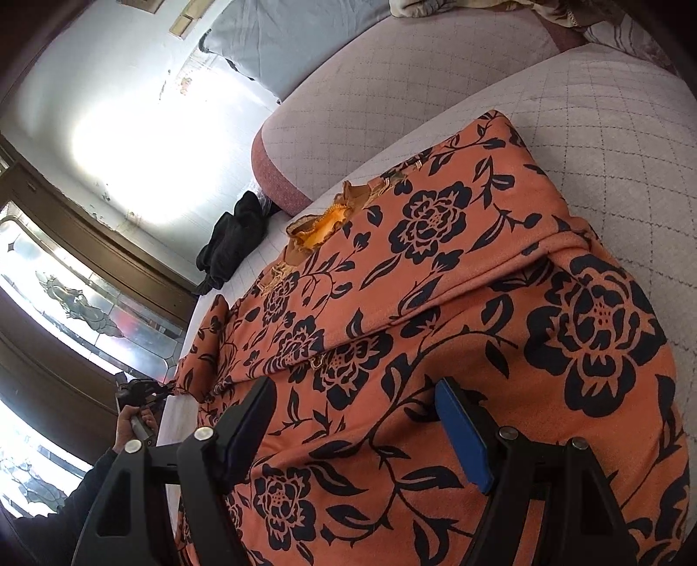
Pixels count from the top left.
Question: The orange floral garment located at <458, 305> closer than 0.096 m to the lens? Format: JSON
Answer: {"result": false}

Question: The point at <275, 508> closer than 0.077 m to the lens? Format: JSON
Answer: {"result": false}

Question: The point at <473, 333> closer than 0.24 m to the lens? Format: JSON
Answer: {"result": true}

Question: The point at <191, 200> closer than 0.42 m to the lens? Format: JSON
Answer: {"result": false}

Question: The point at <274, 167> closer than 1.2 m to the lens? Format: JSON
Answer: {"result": true}

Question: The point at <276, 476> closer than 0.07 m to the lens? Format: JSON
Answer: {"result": false}

